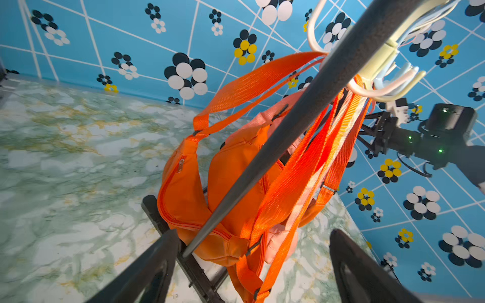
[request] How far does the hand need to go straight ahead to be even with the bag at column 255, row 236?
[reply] 0.085 meters
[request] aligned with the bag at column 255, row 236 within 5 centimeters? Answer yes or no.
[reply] no
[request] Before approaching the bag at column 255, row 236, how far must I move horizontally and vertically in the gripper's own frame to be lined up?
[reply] right: 0.006 meters, down: 0.116 meters
